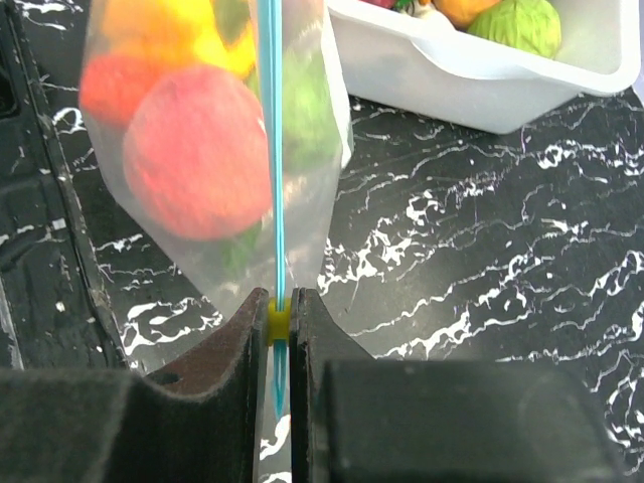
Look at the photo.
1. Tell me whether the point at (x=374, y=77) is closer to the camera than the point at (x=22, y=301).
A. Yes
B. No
B
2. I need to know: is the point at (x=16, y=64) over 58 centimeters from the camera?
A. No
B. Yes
A
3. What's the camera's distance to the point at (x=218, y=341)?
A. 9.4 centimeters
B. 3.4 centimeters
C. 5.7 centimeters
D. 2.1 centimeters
A
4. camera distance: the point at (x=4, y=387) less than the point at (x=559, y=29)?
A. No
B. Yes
B
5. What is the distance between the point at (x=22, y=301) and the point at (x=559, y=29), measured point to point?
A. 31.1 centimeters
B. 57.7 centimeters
B
